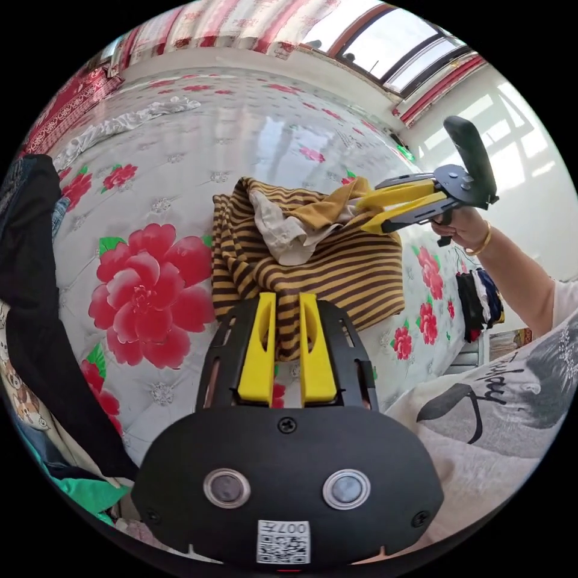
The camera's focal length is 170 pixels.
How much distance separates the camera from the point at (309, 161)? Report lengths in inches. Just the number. 14.0
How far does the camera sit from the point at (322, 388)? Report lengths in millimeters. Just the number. 63
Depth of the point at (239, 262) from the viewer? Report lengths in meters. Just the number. 0.177
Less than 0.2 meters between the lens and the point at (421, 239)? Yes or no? No
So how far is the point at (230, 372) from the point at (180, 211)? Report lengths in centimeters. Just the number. 25.7
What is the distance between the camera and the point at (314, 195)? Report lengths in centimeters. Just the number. 24.2
